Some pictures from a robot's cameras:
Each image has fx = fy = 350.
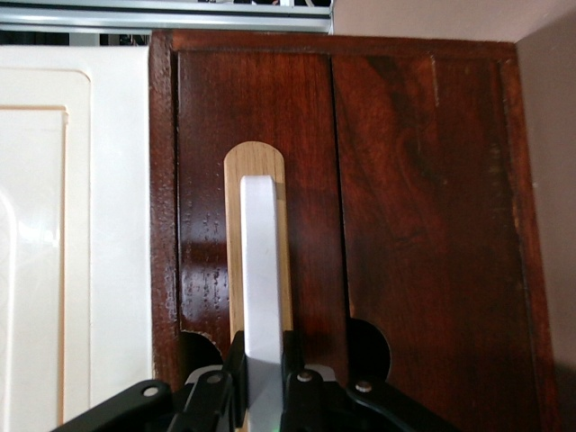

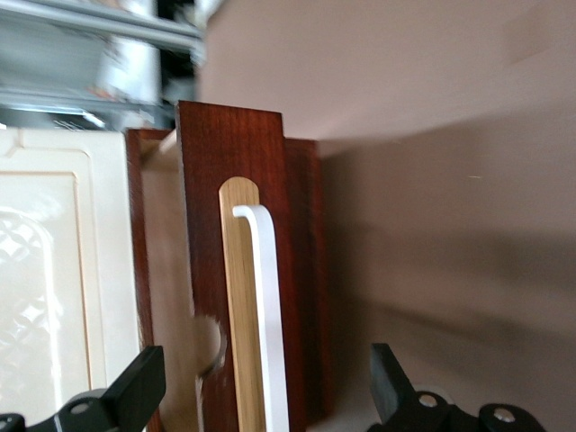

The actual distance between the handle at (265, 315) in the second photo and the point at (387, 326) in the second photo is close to 16.4 cm.
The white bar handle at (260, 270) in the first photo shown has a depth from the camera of 14.2 cm.
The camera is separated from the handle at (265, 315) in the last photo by 21.7 cm.
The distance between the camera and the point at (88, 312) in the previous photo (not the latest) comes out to 16.4 cm.
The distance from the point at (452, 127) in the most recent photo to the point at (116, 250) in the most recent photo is 29.6 cm.
